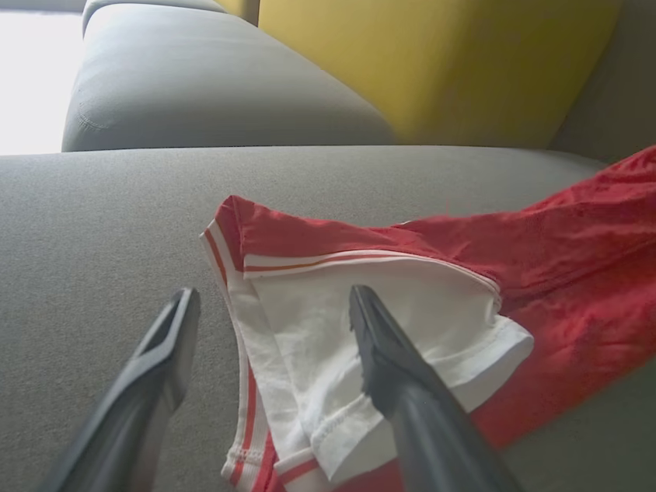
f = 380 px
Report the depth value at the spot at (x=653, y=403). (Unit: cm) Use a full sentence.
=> Looking through the camera, the spot at (x=653, y=403) is about 25.8 centimetres away.
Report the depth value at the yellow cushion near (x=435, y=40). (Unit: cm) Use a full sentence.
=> Looking through the camera, the yellow cushion near (x=435, y=40) is about 68.6 centimetres away.
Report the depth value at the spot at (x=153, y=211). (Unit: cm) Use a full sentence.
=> Looking through the camera, the spot at (x=153, y=211) is about 28.5 centimetres away.
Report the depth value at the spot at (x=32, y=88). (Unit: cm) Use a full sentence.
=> Looking through the camera, the spot at (x=32, y=88) is about 142.5 centimetres away.
